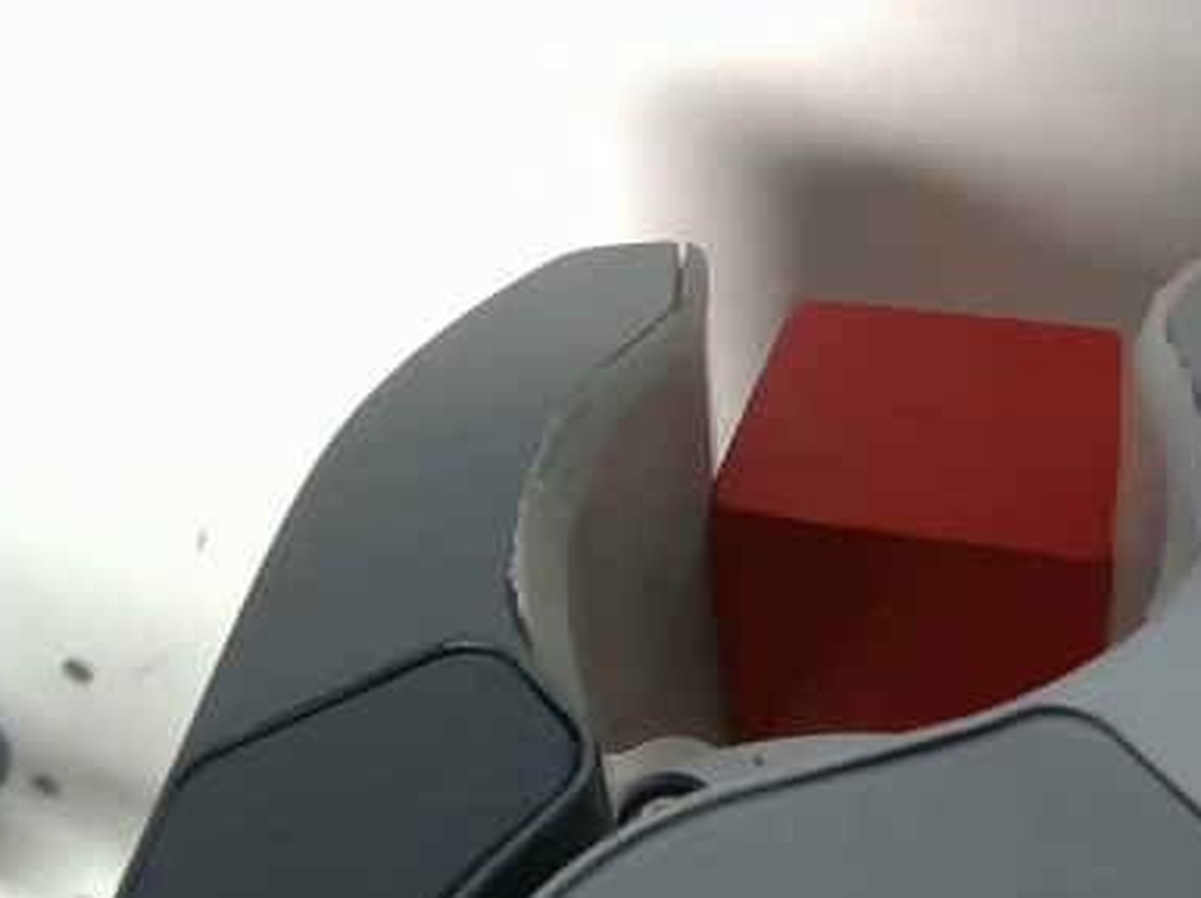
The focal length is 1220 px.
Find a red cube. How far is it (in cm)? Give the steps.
Location: (921, 469)
Edge pixels: (712, 519), (1111, 535)
Apparent span = sqrt((1111 - 712)^2 + (535 - 519)^2) = 399 px
Real span: about 3.8 cm
Distance = focal length * real span / apparent span = 1220 * 3.8 / 399 = 11.6 cm
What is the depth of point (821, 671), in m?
0.125
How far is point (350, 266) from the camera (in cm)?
21.4
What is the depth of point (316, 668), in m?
0.075
